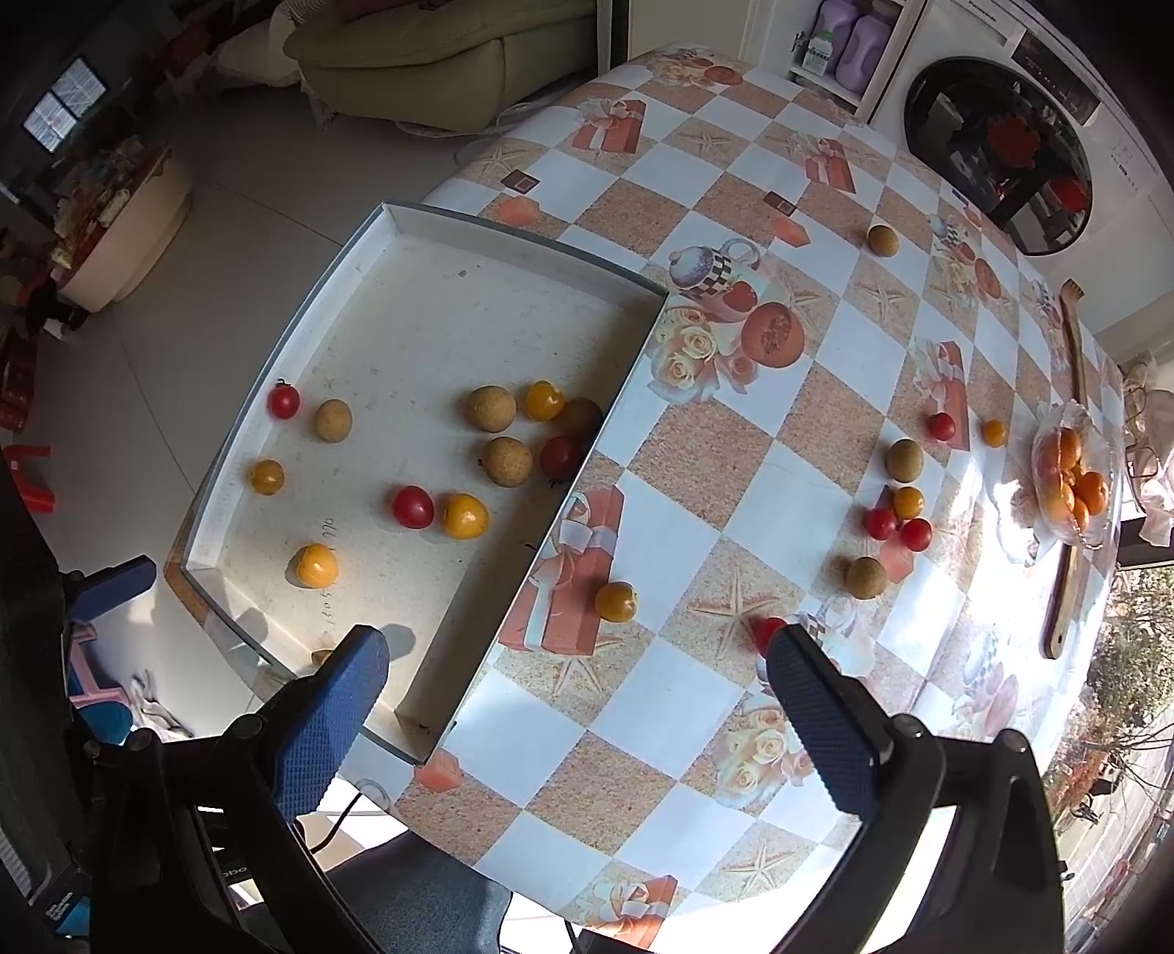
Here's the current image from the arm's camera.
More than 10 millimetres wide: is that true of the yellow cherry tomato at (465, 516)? Yep
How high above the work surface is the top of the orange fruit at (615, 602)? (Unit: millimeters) 16 millimetres
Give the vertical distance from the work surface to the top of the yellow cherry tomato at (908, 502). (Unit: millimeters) 16 millimetres
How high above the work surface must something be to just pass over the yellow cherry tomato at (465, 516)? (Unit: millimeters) 25 millimetres
